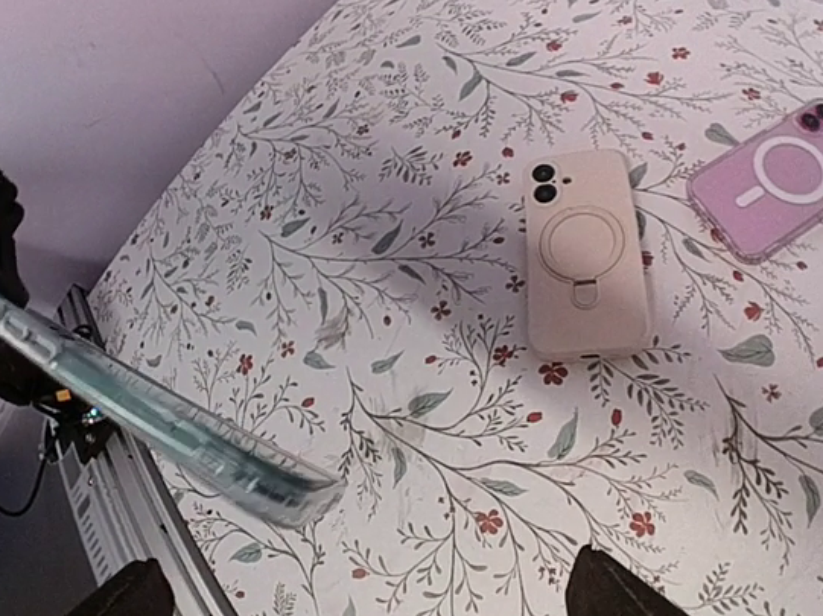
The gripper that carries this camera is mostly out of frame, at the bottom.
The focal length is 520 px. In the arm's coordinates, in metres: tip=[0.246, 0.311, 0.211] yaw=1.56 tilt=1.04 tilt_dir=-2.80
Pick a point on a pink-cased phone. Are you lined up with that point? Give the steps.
Pink-cased phone: at (768, 190)
Going straight down, the gripper lands at: (556, 574)
Gap right in the image ≈ 0.184 m
Gap up in the image ≈ 0.191 m
Image right, in the arm's axes = (cos(yaw), sin(yaw)) = (cos(1.56), sin(1.56)) = (0.011, 1.000)
Image up, in the arm's axes = (-sin(yaw), cos(yaw)) = (-1.000, 0.011)
Move = gap right × image right + gap up × image up = 0.184 × (0.011, 1.000) + 0.191 × (-1.000, 0.011) = (-0.189, 0.186) m
New position = tip + move = (0.246, 0.311) + (-0.189, 0.186) = (0.057, 0.497) m
Distance to move = √((-0.189)² + 0.186²) = 0.265 m
Lined up (within 0.02 m)? 0.265 ≥ 0.02, so no
